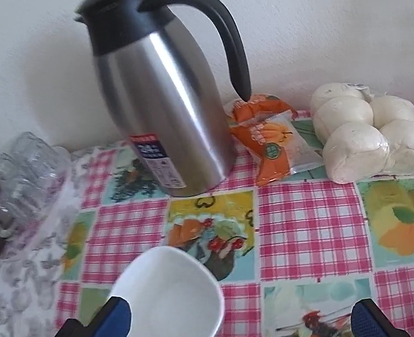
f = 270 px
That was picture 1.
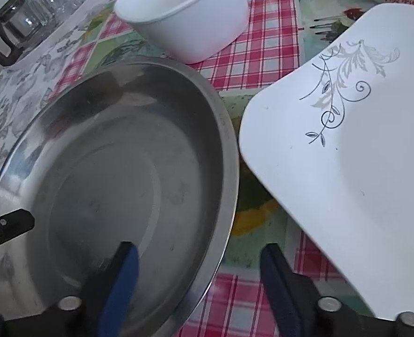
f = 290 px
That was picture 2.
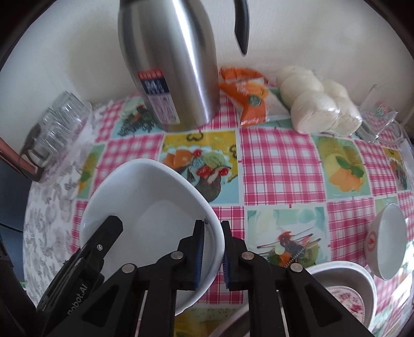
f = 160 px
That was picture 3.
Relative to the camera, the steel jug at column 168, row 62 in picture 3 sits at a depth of 13.8 cm.
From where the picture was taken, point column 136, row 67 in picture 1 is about 23.6 cm away.
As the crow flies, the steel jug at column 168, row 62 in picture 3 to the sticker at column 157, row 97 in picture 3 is 5.4 cm.
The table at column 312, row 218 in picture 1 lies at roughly 28.2 cm from the camera.
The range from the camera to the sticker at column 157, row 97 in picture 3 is 18.3 cm.
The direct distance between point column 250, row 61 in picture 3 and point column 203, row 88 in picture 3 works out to 18.1 cm.
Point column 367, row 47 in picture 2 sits 15.1 cm from the camera.
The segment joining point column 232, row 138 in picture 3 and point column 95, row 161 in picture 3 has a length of 25.4 cm.
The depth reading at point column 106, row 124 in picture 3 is 28.4 cm.
